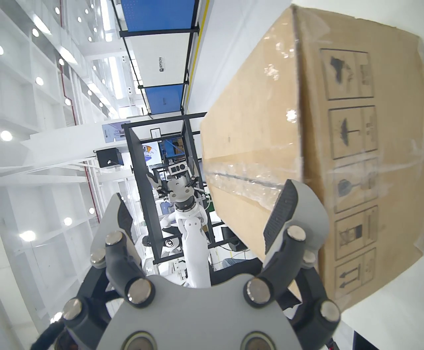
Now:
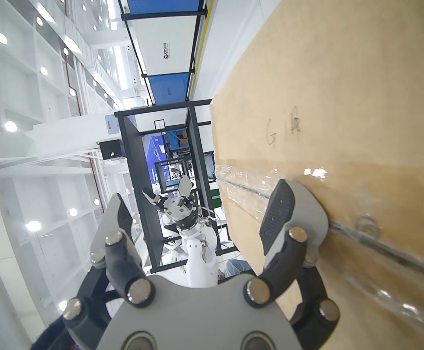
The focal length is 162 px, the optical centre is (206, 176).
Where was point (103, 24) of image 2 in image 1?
[98, 35]
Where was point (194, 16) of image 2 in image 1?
[188, 33]
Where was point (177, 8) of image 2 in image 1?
[171, 26]
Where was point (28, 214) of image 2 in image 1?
[23, 224]
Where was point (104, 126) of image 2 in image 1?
[101, 135]
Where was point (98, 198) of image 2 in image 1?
[93, 207]
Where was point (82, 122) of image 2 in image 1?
[79, 131]
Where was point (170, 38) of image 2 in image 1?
[165, 53]
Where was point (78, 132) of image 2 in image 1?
[74, 141]
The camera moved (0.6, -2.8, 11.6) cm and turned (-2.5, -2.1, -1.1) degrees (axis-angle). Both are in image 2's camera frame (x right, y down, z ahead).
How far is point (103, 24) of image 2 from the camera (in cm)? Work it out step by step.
Same point in image 1: (98, 35)
Lens distortion: too large to triangulate
Depth by eye ≈ 419.3 cm
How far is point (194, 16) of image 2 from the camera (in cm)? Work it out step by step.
Same point in image 1: (188, 33)
Lens distortion: too large to triangulate
Depth by eye ≈ 191.0 cm
